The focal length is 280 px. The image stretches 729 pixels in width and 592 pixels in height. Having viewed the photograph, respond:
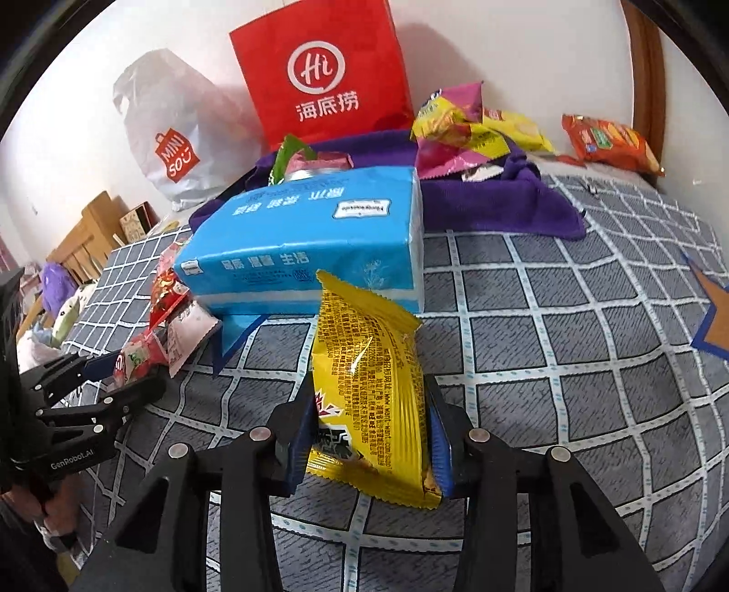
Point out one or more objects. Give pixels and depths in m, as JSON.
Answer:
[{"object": "yellow snack packet", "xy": [369, 387], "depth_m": 0.086}]

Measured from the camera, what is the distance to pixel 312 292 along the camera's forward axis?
0.15 m

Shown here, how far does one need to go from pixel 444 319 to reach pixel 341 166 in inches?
6.68

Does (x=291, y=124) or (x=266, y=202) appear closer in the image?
(x=266, y=202)

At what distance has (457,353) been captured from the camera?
0.13 metres

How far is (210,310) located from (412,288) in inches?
5.63

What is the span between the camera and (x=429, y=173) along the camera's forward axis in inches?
9.35

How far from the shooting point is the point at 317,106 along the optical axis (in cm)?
31.3

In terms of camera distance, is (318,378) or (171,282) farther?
(171,282)

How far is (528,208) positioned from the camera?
0.17 m

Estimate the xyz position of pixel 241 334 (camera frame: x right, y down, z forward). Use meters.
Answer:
(-0.083, 0.016, 0.169)

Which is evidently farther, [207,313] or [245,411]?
[207,313]

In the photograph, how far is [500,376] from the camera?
11.7 cm

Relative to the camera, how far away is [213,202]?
269 millimetres

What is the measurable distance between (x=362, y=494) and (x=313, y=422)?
3.6 centimetres

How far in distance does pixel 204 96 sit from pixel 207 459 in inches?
19.14

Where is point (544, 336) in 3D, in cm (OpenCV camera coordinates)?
(9.0, 1.4, 12.5)

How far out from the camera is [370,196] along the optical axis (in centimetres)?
13.5
